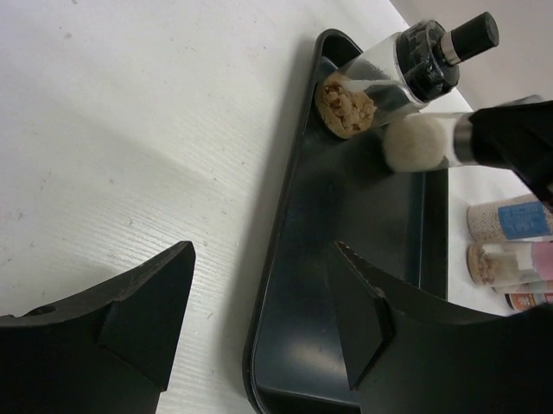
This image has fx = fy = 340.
Tell me which of the spot at x=69, y=361 and the spot at x=327, y=163 is more distant from the lens.
The spot at x=327, y=163.
Find the real distance, not the image one, between the spot at x=72, y=275 and the spot at x=69, y=361. I need it in m.
0.122 metres.
Estimate depth: the spot at x=72, y=275. I need it in m.
0.168 metres.
At what distance from the camera does the spot at x=123, y=316 appear? I need it in m.
0.083 metres.
Judging from the image, how far is the spot at x=327, y=163 from the spot at x=330, y=90? I need it in m.
0.065 metres.
Guess how far the spot at x=270, y=53 is from the lens. I need it in m.
0.292 metres.
Which is more close to camera, the spot at x=330, y=90 or the spot at x=277, y=340?
The spot at x=277, y=340.
